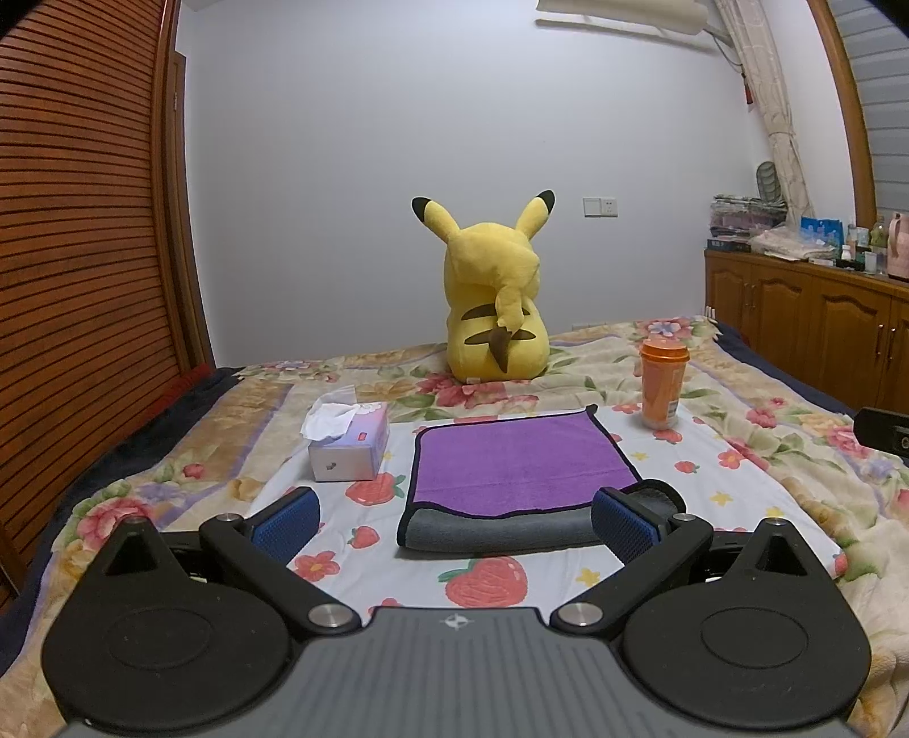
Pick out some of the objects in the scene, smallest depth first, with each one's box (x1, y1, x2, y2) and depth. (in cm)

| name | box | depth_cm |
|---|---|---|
| white strawberry print cloth | [248, 404, 844, 622] | 41.7 |
| tissue box | [309, 402, 389, 481] | 55.1 |
| purple towel | [408, 406, 639, 518] | 56.3 |
| orange plastic bottle | [640, 336, 690, 430] | 58.5 |
| yellow Pikachu plush toy | [412, 190, 554, 383] | 87.5 |
| white light switch | [601, 198, 618, 217] | 177.5 |
| white light switch | [583, 198, 602, 217] | 177.6 |

